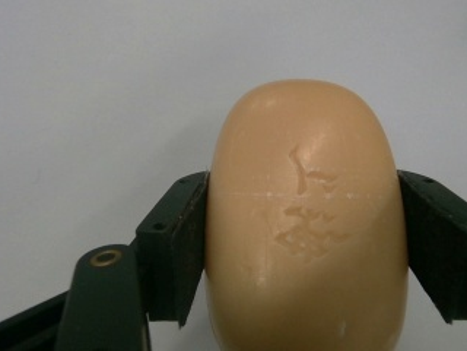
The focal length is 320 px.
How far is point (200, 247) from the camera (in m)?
0.085
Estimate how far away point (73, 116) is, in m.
0.159
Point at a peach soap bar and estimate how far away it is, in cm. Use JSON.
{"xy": [307, 250], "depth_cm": 7.4}
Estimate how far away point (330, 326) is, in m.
0.071
